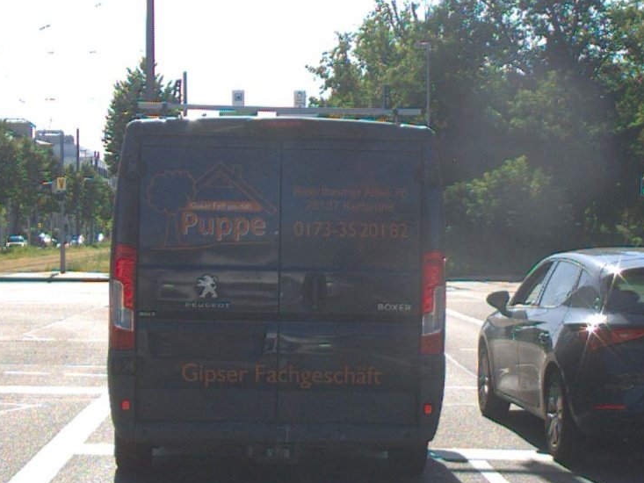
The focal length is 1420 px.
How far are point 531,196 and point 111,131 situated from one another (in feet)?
53.1

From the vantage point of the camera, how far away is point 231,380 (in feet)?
26.9

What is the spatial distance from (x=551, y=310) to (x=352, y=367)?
277 centimetres

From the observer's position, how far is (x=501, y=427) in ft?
38.2

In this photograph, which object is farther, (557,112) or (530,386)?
(557,112)

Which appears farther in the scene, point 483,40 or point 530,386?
point 483,40

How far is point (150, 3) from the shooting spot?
4842cm

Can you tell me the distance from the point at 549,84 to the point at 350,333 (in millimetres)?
49923

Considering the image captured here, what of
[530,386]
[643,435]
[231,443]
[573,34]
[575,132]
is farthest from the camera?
[573,34]

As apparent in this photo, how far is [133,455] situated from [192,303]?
48.0 inches

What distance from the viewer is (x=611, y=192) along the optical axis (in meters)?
63.4

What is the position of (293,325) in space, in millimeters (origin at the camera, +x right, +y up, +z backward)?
(-168, -467, -8277)

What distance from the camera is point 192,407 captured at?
8.15 metres

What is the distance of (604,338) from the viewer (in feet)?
30.4

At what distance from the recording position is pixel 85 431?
11011mm

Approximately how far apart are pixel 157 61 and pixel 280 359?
47.4 m

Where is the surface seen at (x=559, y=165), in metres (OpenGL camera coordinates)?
(10.53, 3.23, -63.17)

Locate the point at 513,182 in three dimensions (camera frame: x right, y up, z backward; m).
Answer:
(7.19, 2.11, -53.41)

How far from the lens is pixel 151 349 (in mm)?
8180

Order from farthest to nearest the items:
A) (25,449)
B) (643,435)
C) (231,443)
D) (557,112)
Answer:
(557,112)
(25,449)
(643,435)
(231,443)

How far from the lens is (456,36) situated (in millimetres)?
66263

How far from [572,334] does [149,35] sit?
4006cm

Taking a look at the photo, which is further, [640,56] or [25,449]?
[640,56]
